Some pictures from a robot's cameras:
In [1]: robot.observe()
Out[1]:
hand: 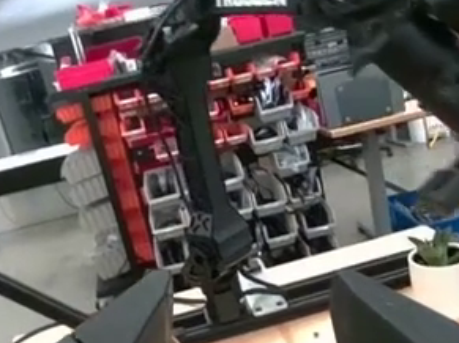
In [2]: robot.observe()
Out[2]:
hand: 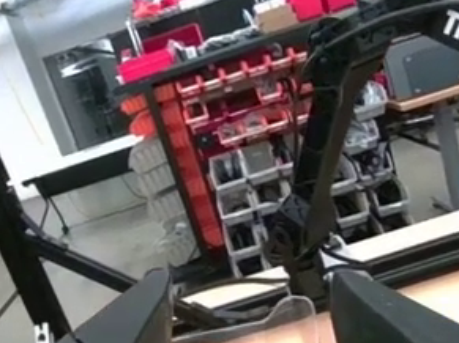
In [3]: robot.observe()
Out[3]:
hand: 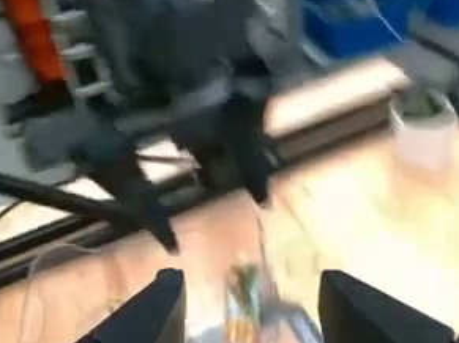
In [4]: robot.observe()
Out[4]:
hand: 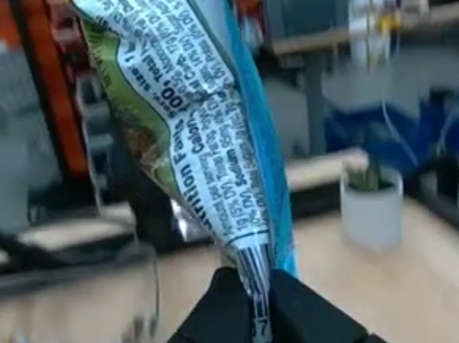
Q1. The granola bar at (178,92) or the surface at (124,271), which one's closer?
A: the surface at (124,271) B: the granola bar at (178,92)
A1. B

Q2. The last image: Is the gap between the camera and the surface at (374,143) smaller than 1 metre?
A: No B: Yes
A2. A

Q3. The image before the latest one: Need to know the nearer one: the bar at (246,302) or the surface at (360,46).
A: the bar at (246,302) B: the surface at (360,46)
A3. A

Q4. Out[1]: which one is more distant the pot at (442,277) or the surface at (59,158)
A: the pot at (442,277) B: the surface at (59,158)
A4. B

